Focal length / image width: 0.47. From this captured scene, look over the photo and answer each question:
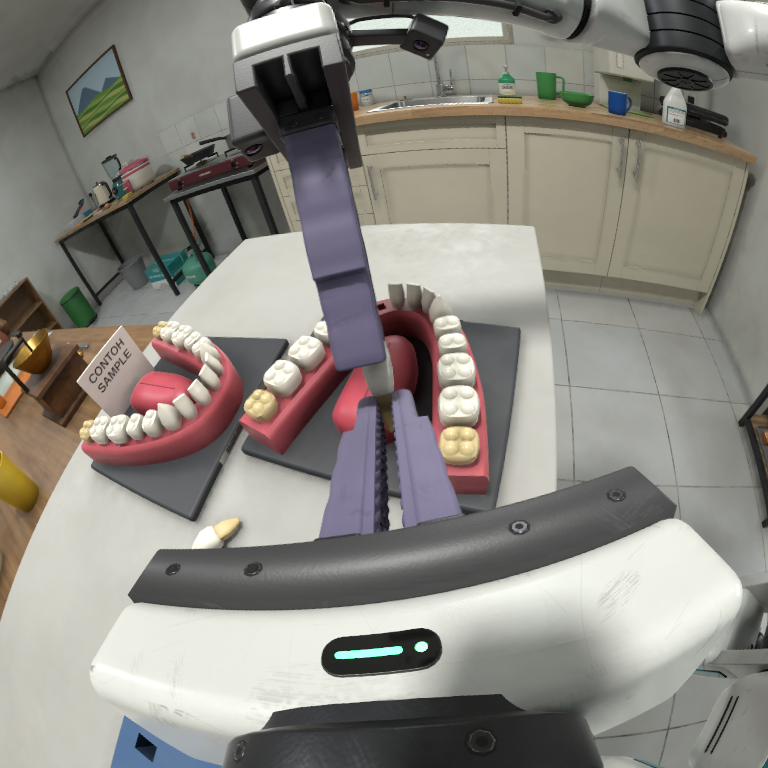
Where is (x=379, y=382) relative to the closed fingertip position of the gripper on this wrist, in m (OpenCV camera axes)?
(-0.005, -0.017, -0.019)

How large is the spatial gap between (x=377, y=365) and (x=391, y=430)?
3.9cm

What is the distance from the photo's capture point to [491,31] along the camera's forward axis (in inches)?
43.43

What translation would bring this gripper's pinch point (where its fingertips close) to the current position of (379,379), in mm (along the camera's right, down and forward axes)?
(-5, -19, -19)

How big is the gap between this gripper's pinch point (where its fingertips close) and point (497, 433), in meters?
0.130

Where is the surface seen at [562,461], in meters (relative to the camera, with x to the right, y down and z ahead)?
(0.589, 0.256, 1.059)

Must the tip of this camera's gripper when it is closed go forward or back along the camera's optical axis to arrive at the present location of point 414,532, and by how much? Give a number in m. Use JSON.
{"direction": "back", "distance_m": 0.135}

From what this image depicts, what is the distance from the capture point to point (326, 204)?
0.144 meters

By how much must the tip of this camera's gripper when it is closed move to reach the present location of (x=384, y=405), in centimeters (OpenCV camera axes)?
(-0.2, -0.5, -1.3)

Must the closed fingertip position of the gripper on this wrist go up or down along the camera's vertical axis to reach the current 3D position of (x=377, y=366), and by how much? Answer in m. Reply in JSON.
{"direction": "up", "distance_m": 0.026}

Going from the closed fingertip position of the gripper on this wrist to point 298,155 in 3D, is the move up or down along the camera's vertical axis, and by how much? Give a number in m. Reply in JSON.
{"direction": "up", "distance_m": 0.122}

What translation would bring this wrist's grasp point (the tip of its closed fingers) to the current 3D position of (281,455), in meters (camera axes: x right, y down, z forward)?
(-0.097, 0.050, 0.109)

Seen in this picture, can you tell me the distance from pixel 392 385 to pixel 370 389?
0.039ft

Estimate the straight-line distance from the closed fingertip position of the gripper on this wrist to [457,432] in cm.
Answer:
6.3

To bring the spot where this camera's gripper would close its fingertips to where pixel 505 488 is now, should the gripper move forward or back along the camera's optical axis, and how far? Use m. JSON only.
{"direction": "forward", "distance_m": 0.064}

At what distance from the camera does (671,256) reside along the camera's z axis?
1204 mm

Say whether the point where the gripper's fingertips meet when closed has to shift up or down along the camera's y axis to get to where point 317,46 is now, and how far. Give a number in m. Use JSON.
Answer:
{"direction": "up", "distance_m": 0.154}

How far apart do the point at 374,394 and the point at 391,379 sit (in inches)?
0.48

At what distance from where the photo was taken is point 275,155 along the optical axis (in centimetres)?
137.8

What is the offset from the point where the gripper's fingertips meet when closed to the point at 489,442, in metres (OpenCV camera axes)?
(0.086, 0.033, 0.081)
